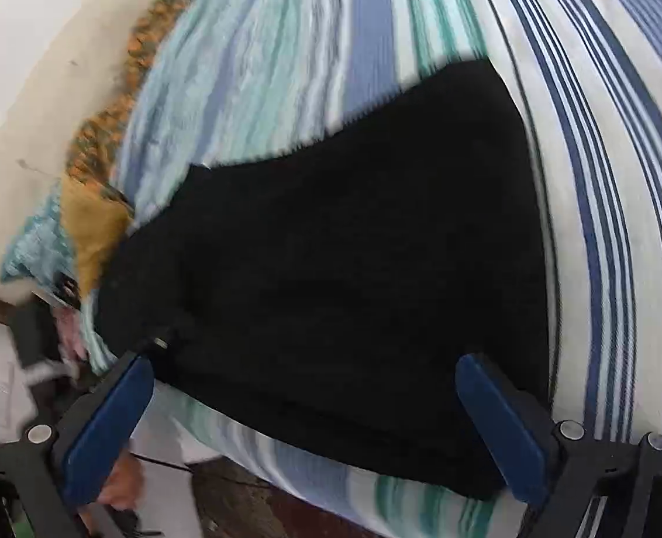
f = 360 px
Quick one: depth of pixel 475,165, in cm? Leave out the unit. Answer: 13
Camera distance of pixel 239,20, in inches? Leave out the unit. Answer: 20
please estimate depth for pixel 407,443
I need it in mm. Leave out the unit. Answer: 119
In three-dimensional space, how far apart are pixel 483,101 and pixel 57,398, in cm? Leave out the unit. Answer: 30
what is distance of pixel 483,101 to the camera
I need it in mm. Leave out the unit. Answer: 132
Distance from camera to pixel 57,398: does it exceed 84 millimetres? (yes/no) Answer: yes
